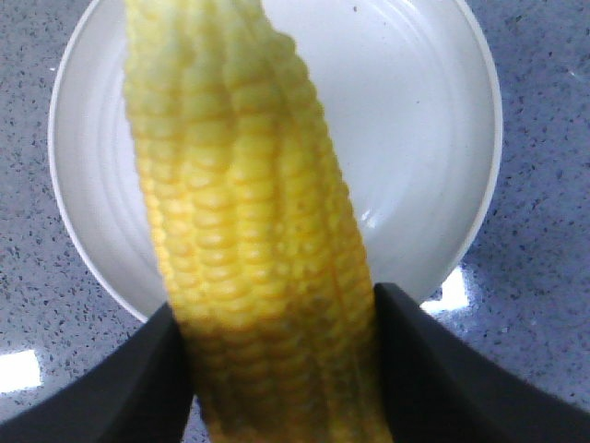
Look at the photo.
Operator: Tell me if pixel [277, 46] is beyond 2 inches from the camera.
Robot: Yep
Operator: How far back from the lens is the white plate @ [415, 111] in inches?
Robot: The white plate @ [415, 111] sits about 8.1 inches away.
Operator: What is the true 3D distance from pixel [223, 318] to the white plate @ [415, 111] in inches?
Robot: About 5.9 inches, straight-line.
Operator: Determine whether pixel [525, 371] is positioned farther from the camera than pixel [405, 344].
Robot: Yep
